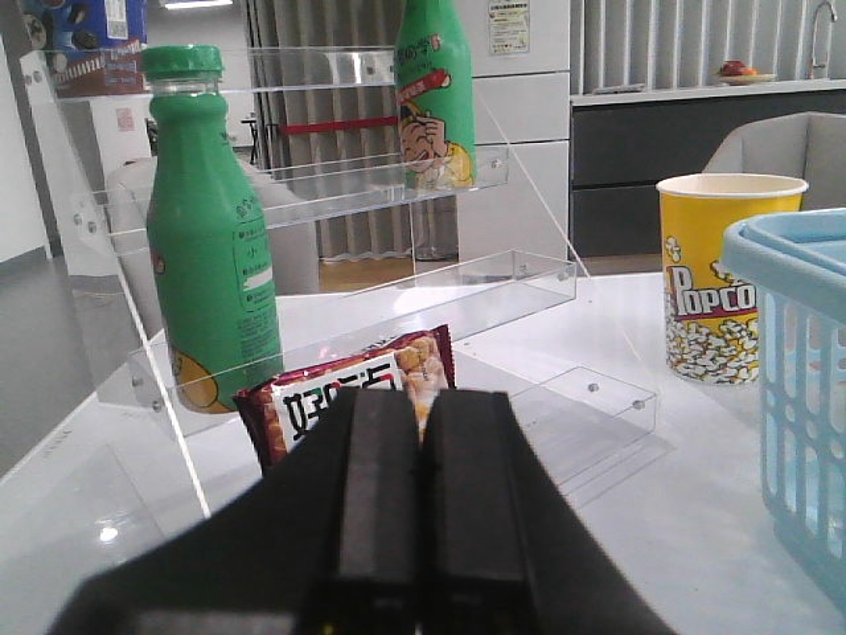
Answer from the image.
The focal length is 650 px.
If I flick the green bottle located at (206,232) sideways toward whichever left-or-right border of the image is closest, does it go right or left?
left

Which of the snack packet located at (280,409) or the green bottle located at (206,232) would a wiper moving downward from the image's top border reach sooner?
the green bottle

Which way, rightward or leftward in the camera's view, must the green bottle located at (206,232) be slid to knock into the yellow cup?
rightward

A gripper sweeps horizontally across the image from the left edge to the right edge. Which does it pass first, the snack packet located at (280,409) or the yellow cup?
the snack packet

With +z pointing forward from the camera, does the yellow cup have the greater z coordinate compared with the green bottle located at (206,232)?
yes

